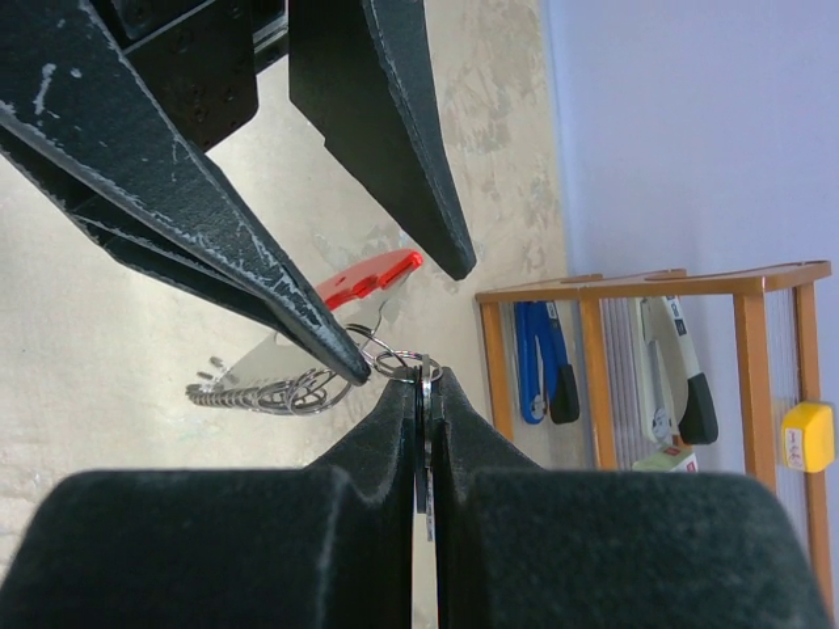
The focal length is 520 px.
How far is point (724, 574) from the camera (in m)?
0.030
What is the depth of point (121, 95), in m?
0.080
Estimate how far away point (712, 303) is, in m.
0.557
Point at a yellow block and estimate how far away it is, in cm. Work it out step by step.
Position in the image: (808, 433)
Edges: (806, 402), (810, 471)
Apparent size = √((810 − 806)² + (471 − 402)²) = 69 px
Real size ≈ 5.1 cm
Distance = focal length × real size ÷ apparent size = 520 × 5.1 ÷ 69 = 38.4 cm
